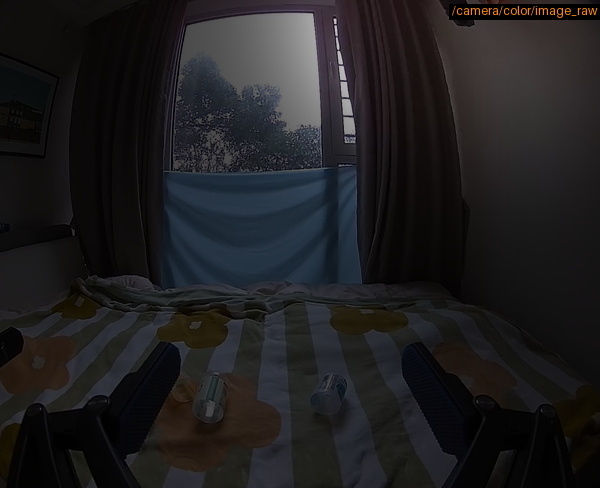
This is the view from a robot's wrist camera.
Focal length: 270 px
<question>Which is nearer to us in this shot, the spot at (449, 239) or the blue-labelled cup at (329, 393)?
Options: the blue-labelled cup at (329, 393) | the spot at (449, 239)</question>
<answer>the blue-labelled cup at (329, 393)</answer>
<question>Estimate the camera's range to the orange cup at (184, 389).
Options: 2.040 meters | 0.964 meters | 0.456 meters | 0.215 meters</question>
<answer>0.456 meters</answer>
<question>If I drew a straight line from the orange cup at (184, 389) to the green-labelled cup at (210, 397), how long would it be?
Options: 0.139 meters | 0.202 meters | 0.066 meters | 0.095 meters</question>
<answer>0.095 meters</answer>
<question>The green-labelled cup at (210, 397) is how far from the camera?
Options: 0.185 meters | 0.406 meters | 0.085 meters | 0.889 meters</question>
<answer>0.406 meters</answer>
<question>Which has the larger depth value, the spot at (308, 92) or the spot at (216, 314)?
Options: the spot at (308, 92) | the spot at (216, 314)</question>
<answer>the spot at (308, 92)</answer>
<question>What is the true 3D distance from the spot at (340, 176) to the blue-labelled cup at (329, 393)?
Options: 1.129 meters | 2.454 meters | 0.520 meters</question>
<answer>1.129 meters</answer>
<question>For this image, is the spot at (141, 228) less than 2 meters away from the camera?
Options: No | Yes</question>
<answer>Yes</answer>
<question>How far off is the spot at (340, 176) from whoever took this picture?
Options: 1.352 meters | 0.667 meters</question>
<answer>1.352 meters</answer>
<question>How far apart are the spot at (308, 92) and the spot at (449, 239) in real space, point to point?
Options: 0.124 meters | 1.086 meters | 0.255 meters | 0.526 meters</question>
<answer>1.086 meters</answer>
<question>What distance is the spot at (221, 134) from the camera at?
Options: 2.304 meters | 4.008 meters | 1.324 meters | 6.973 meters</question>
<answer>1.324 meters</answer>
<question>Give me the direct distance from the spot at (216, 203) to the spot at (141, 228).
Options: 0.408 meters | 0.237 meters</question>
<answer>0.408 meters</answer>
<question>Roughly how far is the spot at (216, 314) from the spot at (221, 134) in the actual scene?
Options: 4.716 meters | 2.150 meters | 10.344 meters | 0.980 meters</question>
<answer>0.980 meters</answer>
